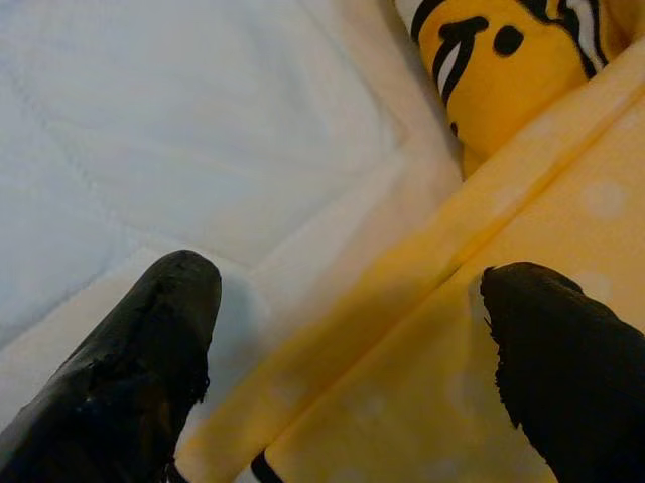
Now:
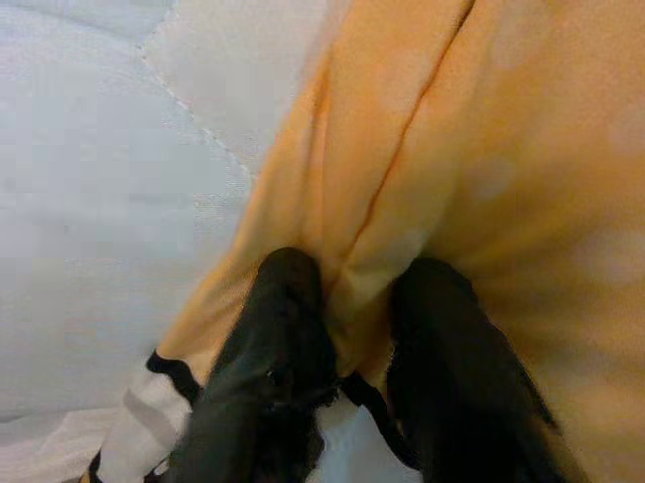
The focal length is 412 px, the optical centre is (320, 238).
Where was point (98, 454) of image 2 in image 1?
out of view
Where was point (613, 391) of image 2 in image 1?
out of view
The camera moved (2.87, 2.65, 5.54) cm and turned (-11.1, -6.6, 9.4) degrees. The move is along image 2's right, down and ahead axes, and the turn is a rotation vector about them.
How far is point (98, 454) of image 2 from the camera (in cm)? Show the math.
Match in image 1: out of view, so can't triangulate
Depth ≈ 12.8 cm
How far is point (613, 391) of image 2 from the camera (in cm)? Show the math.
Match in image 1: out of view, so can't triangulate
Depth ≈ 7.7 cm
